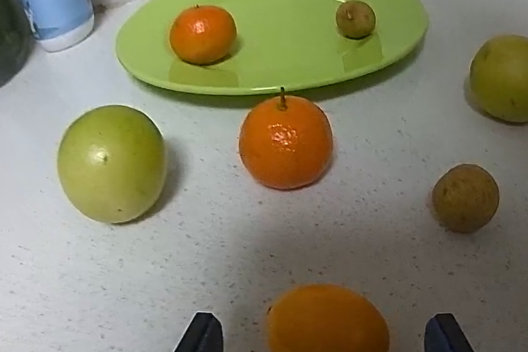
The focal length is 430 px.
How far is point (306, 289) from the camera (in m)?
0.13
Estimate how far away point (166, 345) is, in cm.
14.1
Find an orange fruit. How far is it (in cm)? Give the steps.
Pixel: (326, 334)
Endpoints: (267, 338), (389, 338)
Apparent size = 389 − 267 = 122 px
Actual size ≈ 3.6 cm
Distance = focal length × actual size / apparent size = 430 × 3.6 / 122 = 12.7 cm
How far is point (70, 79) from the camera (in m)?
0.27
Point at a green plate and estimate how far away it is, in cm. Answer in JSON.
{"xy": [291, 45], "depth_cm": 26.8}
